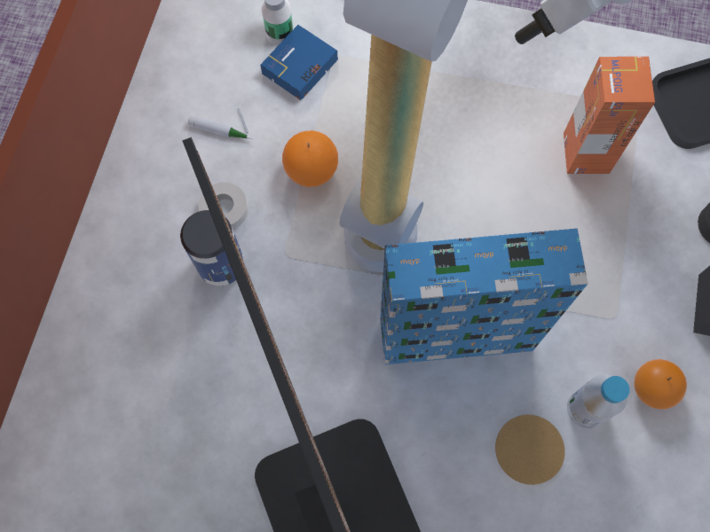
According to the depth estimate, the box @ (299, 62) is 1.24 metres from the camera.
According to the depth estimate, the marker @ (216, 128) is 1.22 metres from the camera.
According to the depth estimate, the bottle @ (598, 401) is 0.99 metres from the camera.
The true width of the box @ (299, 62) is 0.08 metres.
